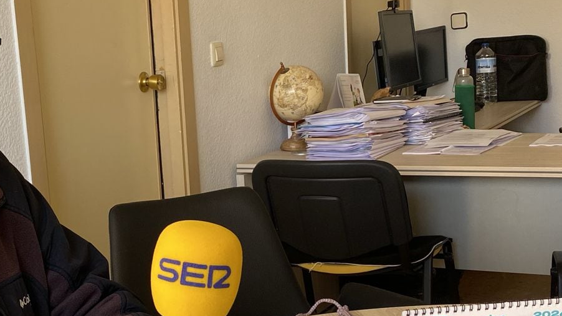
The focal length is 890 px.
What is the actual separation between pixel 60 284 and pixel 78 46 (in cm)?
150

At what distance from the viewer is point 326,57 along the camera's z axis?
4.61m

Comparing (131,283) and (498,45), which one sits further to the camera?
(498,45)

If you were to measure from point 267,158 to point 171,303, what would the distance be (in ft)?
8.67

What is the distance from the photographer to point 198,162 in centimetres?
340

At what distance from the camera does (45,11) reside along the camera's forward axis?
2.70 meters

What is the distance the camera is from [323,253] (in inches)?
121

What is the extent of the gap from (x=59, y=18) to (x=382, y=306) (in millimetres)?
1445

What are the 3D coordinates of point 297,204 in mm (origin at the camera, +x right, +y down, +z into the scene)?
(53, 159, 3057)

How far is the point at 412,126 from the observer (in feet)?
12.4

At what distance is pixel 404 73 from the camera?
4786mm

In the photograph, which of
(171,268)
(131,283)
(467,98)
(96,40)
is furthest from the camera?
(467,98)

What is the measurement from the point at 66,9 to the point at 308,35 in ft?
5.79

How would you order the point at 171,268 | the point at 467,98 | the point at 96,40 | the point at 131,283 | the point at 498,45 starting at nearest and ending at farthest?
the point at 171,268 → the point at 131,283 → the point at 96,40 → the point at 467,98 → the point at 498,45

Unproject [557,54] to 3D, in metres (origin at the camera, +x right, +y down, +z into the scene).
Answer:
(1.70, -0.64, 5.88)

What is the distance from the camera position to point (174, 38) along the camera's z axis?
3.25 m

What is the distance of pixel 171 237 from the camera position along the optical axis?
0.87 m

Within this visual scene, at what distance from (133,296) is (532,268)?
7.22 ft

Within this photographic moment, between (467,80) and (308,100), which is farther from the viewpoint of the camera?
(467,80)

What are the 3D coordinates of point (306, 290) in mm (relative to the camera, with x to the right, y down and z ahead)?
(95, 516, 3485)

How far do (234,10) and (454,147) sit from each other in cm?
103

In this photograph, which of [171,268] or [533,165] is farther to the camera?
[533,165]

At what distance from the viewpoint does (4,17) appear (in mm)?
2448
